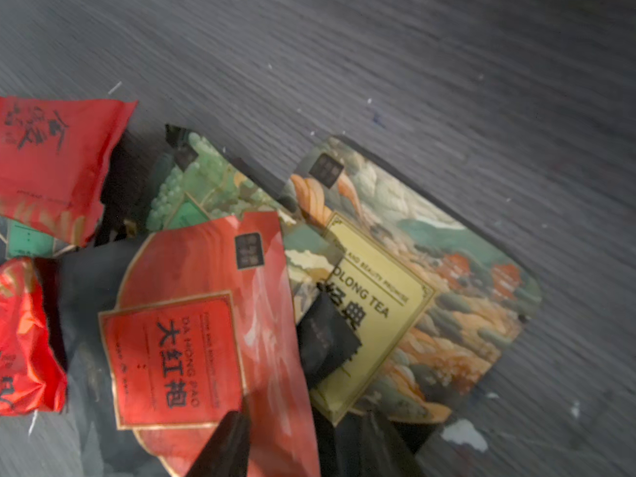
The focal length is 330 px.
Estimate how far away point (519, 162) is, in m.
0.089
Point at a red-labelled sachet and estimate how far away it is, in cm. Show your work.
Pixel: (34, 161)
Edge pixels: (17, 220), (55, 100)
Apparent size = sqrt((55 - 17)^2 + (220 - 100)^2) = 126 px
Physical size: about 4.5 cm
Depth = focal length * physical size / apparent size = 330 * 4.5 / 126 = 11.8 cm
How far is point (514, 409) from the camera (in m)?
0.084
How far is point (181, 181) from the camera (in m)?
0.109
